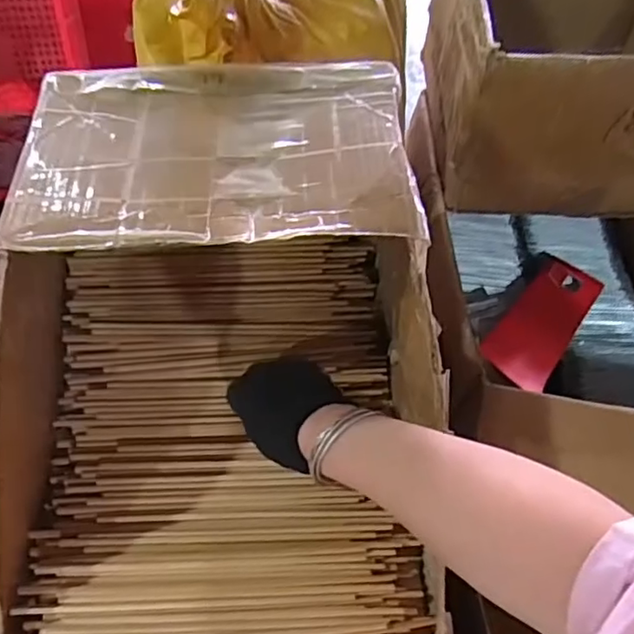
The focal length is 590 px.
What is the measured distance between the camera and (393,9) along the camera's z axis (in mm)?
806

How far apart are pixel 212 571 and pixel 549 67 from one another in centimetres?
53.5

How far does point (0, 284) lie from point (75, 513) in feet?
0.61

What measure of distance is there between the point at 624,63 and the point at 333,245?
30.3 centimetres

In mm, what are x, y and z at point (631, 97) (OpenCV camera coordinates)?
(294, -200, 606)

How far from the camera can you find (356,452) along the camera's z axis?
0.38 metres

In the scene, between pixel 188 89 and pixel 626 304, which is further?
pixel 626 304

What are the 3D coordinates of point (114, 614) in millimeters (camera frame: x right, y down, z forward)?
(-140, 205, 378)

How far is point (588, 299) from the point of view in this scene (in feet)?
2.49

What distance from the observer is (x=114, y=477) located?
0.47 meters

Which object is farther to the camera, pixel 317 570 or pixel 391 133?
pixel 391 133

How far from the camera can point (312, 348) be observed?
560mm

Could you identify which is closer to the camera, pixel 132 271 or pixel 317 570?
pixel 317 570

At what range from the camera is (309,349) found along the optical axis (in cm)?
55.7

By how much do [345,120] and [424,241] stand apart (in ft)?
0.42

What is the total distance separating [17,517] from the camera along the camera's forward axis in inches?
15.40

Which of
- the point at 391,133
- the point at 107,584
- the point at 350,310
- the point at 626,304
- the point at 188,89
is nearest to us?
the point at 107,584

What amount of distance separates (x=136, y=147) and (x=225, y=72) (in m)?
0.11

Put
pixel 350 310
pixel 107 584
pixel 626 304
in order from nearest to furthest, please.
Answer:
pixel 107 584 → pixel 350 310 → pixel 626 304

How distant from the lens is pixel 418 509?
1.128 feet

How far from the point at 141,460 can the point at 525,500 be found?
1.030 feet

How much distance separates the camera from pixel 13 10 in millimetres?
1618

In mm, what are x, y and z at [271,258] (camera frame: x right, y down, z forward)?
(-45, -53, 582)
